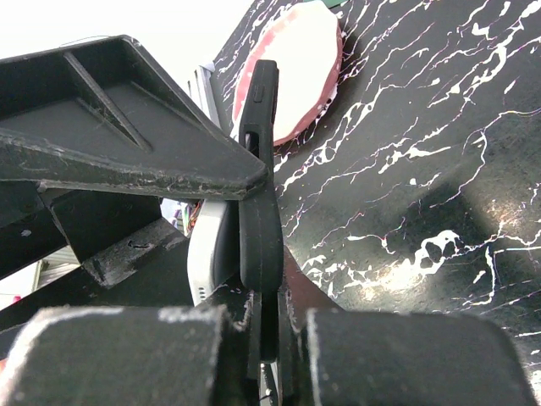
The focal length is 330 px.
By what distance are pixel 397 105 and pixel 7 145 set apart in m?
0.302

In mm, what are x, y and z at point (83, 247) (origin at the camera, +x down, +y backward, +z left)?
(22, -162, 92)

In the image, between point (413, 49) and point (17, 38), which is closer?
point (413, 49)

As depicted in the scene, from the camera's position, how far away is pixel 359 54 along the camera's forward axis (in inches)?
14.27

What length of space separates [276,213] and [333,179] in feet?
0.868

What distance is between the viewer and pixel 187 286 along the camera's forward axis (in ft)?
0.520

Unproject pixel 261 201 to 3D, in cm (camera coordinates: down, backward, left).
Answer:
(0.0, -9.6, 0.3)

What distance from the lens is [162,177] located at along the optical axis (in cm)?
9.7

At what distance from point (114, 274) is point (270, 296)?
10.6 cm

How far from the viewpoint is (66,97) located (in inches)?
4.64

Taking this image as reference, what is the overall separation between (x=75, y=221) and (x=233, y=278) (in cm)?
9.5

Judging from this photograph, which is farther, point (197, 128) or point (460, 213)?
point (460, 213)

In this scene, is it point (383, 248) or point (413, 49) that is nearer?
point (383, 248)

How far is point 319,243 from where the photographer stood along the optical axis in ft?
1.127

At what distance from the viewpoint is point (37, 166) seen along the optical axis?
9.4 centimetres

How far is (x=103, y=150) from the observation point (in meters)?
0.101

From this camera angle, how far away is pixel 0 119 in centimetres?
10.6

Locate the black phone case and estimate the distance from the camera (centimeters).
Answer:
(259, 219), 9.2 centimeters
